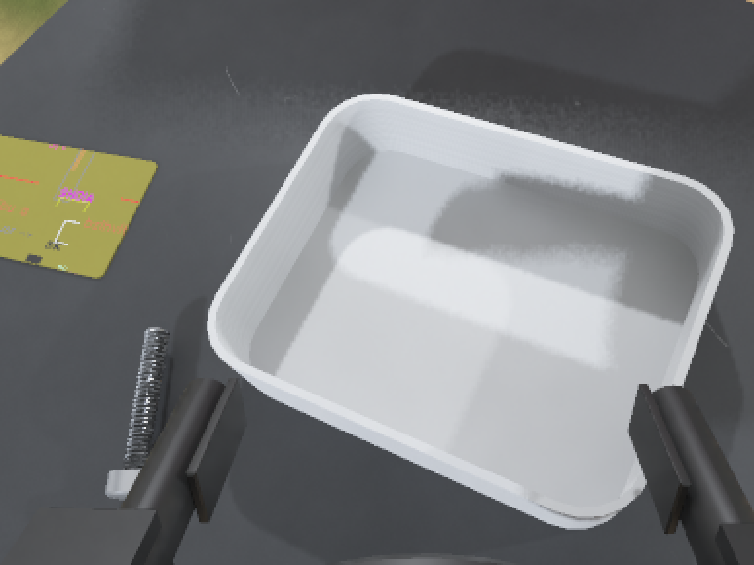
You're trying to reach the bolt. Move left or right? Answer: left
Is the card rightward of where the gripper currently is? Write 1 for yes and 0 for no. Answer: 0
Along the gripper's pointing direction, would the tray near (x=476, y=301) lie beyond a 40 millimeters advance? Write 1 for yes and 0 for no. Answer: 1
State the lateral offset of the tray with respect to the gripper tips. Answer: 13 millimeters to the right
teleop check: sideways distance from claw to point (x=293, y=102)? Answer: 61 millimeters to the left
